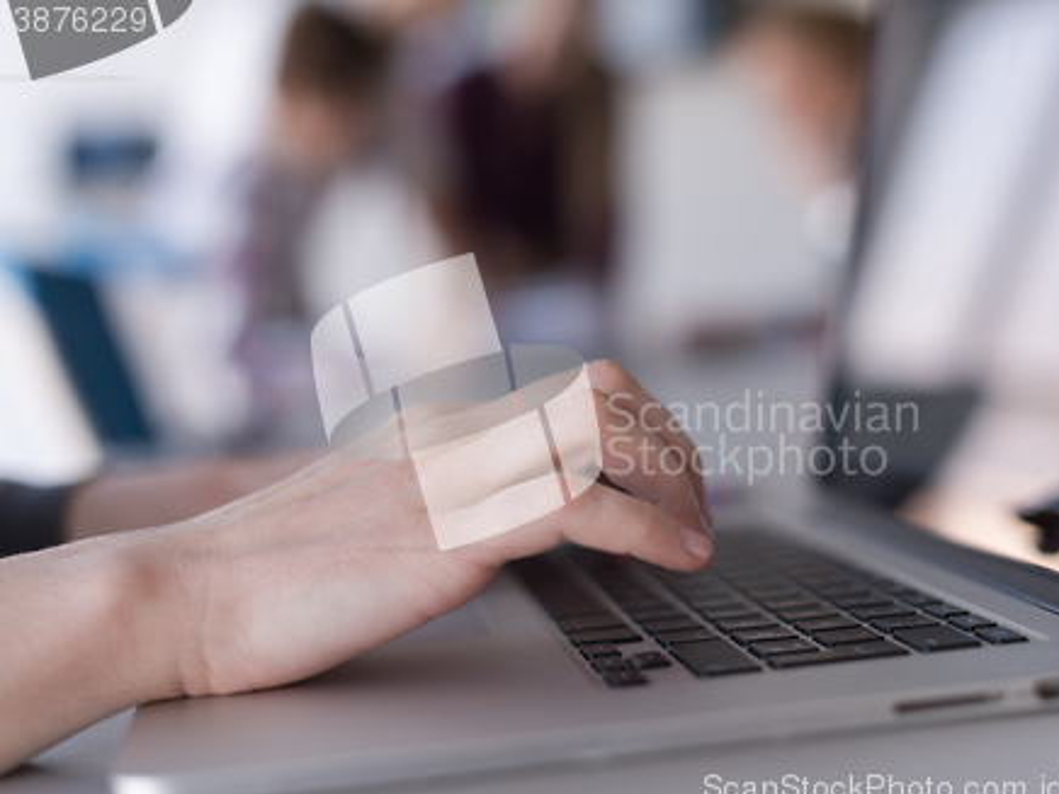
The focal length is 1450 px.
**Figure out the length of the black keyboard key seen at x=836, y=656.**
Physically, the black keyboard key seen at x=836, y=656 is about 3.3 cm in length.

